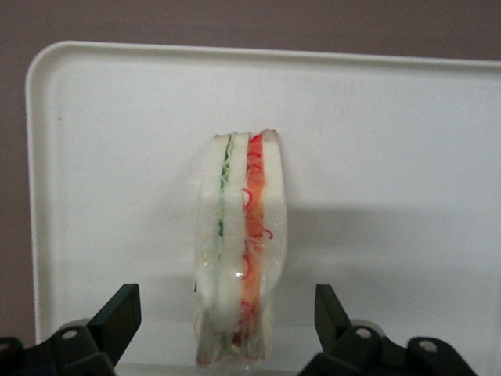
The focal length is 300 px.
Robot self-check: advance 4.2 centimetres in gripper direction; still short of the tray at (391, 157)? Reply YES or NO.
YES.
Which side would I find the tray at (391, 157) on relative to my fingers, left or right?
right
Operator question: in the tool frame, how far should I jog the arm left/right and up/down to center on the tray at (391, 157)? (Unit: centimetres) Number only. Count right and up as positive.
(11.6, 6.7)
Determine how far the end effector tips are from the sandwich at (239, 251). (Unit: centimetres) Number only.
2.3
